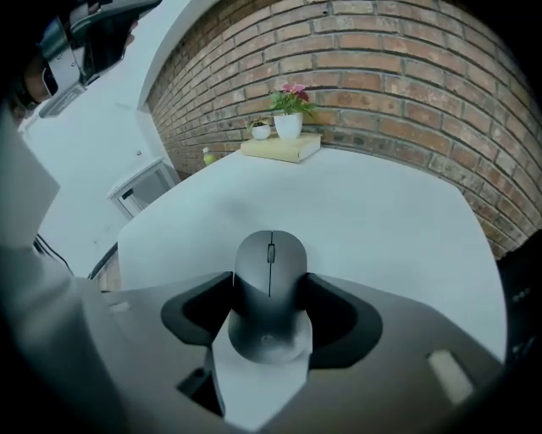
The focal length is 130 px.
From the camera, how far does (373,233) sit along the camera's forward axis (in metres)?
0.14

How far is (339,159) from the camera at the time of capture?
31.1 centimetres

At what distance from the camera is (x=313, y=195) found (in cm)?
21.7

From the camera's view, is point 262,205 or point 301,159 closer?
point 262,205

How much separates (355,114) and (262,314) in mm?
477

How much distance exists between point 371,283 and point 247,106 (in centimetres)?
64.9

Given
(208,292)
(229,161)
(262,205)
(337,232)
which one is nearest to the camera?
(208,292)

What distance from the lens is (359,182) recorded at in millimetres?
228

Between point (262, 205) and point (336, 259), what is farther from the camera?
point (262, 205)

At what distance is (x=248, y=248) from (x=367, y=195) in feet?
0.72

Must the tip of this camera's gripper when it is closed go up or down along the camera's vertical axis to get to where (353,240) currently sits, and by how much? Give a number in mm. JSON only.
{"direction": "up", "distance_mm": 19}

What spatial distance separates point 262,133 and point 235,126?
29.2 centimetres

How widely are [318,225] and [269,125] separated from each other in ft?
1.15

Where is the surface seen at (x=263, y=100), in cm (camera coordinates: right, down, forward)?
(-3.0, -42.4, 39.0)

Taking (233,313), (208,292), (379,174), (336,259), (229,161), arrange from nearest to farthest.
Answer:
(208,292)
(233,313)
(336,259)
(379,174)
(229,161)

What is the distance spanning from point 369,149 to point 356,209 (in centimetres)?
28.7

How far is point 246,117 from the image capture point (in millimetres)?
478

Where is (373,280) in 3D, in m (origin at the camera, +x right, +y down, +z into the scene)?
(0.108, 0.071, 0.105)

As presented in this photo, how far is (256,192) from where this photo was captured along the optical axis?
247 millimetres

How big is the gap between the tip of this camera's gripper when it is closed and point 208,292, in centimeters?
4.9

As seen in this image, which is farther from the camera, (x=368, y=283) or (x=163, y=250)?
(x=163, y=250)

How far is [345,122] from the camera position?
306mm

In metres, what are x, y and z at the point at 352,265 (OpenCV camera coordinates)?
(0.089, 0.058, 0.122)

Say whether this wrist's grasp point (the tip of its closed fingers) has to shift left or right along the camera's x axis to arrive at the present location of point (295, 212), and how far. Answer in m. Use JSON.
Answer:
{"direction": "right", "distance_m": 0.044}

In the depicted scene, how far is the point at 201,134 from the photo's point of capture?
2.365ft

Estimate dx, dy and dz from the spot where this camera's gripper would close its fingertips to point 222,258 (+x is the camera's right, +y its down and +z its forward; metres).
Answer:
(-0.057, 0.006, 0.047)

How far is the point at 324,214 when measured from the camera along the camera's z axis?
0.595 ft
